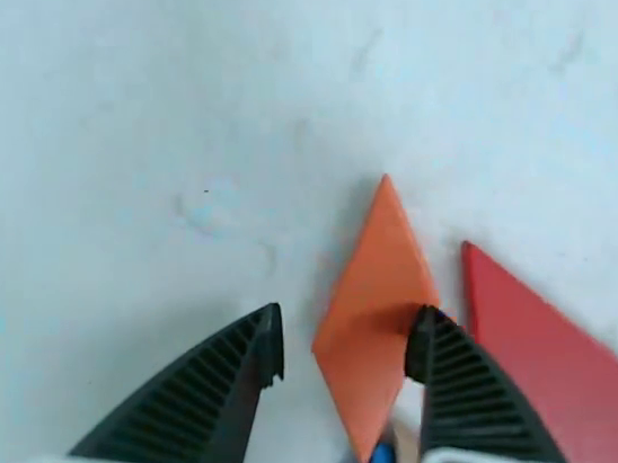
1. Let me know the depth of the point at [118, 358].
5.8 inches
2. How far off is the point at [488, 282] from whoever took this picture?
4.9 inches
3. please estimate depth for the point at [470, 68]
5.0 inches
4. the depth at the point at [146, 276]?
5.7 inches
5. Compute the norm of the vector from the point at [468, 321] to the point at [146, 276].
3.5 inches
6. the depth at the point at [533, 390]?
5.0 inches
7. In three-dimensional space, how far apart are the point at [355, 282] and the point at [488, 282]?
1.3 inches
